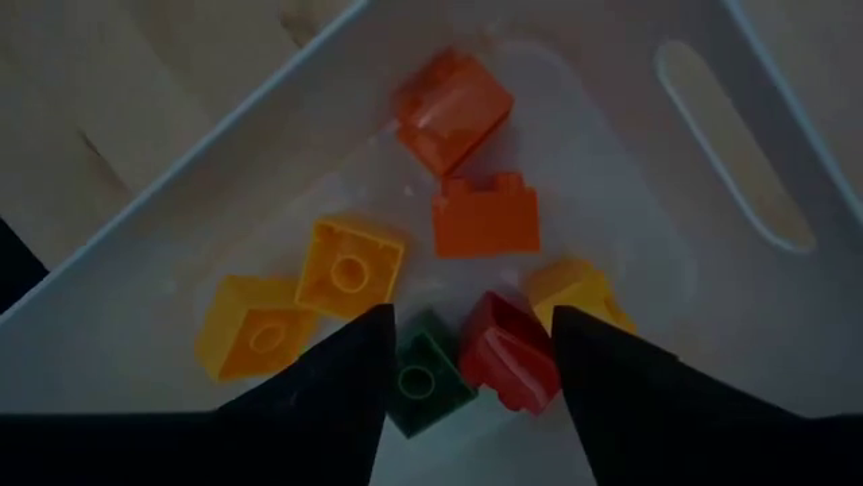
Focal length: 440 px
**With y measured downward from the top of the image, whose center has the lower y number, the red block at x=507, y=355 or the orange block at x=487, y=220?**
the orange block

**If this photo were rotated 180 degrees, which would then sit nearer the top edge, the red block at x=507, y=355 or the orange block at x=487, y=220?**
the red block

